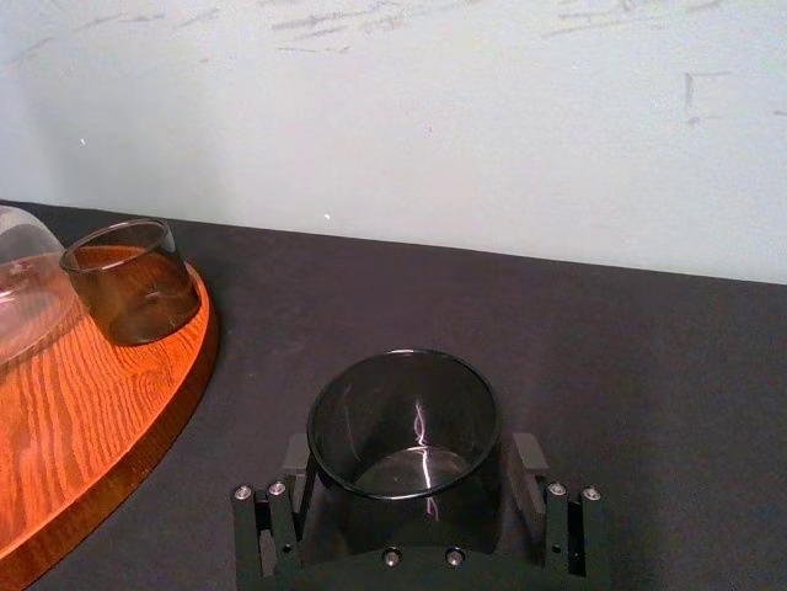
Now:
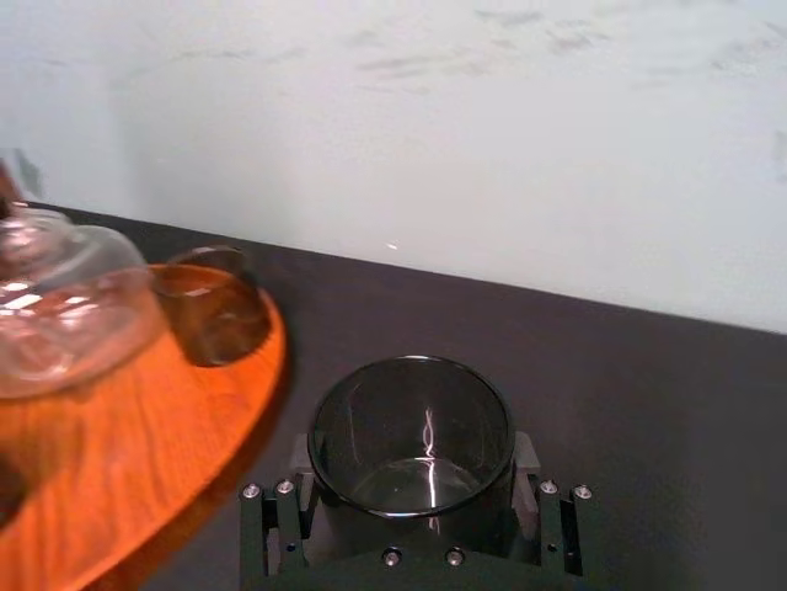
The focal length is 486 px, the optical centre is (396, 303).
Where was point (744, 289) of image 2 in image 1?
[666, 236]
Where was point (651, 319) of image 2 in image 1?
[580, 271]
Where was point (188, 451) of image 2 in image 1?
[107, 431]
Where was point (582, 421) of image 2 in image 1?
[511, 371]
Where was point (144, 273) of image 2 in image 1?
[58, 254]
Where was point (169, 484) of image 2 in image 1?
[84, 465]
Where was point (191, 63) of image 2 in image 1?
[99, 30]
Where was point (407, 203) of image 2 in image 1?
[338, 170]
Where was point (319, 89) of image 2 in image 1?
[237, 52]
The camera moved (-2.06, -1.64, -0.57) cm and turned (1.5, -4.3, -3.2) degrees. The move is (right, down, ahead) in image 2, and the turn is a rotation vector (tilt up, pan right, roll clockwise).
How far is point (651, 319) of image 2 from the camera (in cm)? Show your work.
In image 1: (580, 271)
Lens distortion: small
Without the rotation = (580, 271) rotated by (-1.5, 4.3, 3.2) degrees = (624, 295)
Disparity in x = 624 - 651 = -27 px
Pixels from centre = 624 - 396 = 228 px
Depth = (focal length * move right - pixels from centre * move ahead) / disparity = (486 * (-2.06) - 228 * (-0.57)) / (-27) = (-1001.16 - (-129.96)) / (-27) = -871.2 / (-27) = 32.3 cm
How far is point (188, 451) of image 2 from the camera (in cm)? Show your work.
In image 1: (107, 431)
Lens distortion: small
Without the rotation = (107, 431) rotated by (-1.5, 4.3, 3.2) degrees = (146, 424)
Disparity in x = 146 - 188 = -42 px
Pixels from centre = 146 - 396 = -250 px
Depth = (focal length * move right - pixels from centre * move ahead) / disparity = (486 * (-2.06) - (-250) * (-0.57)) / (-42) = (-1001.16 - 142.5) / (-42) = -1143.66 / (-42) = 27.2 cm
